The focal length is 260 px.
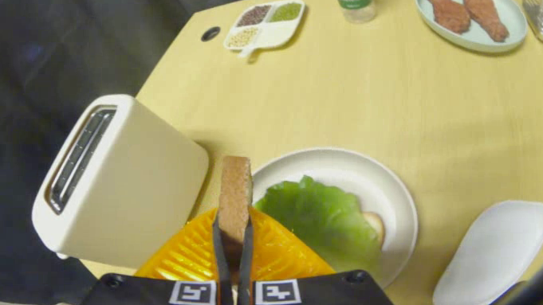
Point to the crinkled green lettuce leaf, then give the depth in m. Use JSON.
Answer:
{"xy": [325, 219], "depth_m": 0.239}

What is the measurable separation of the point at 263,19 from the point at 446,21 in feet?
1.15

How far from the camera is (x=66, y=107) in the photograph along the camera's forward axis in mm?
569

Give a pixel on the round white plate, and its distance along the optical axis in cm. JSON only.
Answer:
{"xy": [393, 195], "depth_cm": 24.0}

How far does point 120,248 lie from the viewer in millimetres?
232

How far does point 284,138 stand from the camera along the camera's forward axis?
0.34 metres

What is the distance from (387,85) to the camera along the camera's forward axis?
31.2 cm

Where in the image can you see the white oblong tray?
(493, 251)

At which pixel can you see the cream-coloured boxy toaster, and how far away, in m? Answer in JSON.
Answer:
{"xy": [122, 183], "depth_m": 0.224}

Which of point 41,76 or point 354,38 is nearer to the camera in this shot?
point 354,38

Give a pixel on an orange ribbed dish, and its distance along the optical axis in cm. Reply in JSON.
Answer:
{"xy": [190, 259], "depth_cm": 9.5}

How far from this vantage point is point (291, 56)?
0.41 meters

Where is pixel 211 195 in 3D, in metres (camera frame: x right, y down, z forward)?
(-0.077, 0.067, 0.337)

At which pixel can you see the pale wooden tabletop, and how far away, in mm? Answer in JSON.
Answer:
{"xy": [397, 91], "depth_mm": 302}

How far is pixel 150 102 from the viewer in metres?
0.50

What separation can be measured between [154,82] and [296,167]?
43.4cm

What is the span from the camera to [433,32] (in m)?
0.31

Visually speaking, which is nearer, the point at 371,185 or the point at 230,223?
the point at 230,223

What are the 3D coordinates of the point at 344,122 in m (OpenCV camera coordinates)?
(0.092, -0.041, 0.319)

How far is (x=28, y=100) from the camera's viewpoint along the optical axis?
0.46 meters

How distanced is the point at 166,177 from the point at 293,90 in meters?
0.23

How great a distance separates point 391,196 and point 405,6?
36.9 cm

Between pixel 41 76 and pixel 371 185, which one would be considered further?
pixel 41 76
